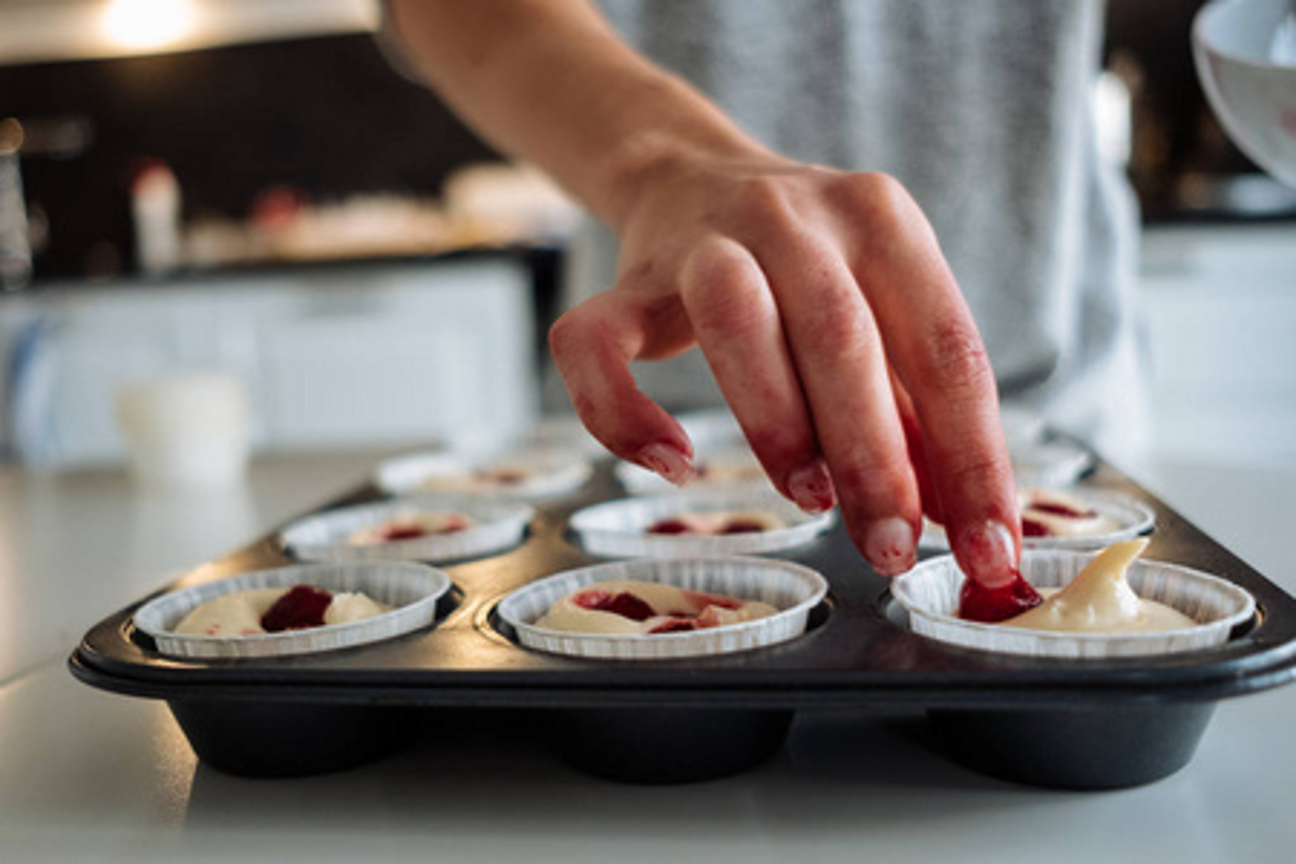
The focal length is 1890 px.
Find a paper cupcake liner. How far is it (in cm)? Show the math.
Location: (1061, 571)
Edges: (897, 600), (1254, 612)
Apparent span = √((1254 - 897)² + (612 - 600)²) = 357 px
True span ≈ 7.0 cm
Depth = focal length · true span / apparent span = 1890 · 7.0 / 357 = 37.1 cm
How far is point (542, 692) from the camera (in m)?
0.33
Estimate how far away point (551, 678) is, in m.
0.33
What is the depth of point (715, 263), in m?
0.36
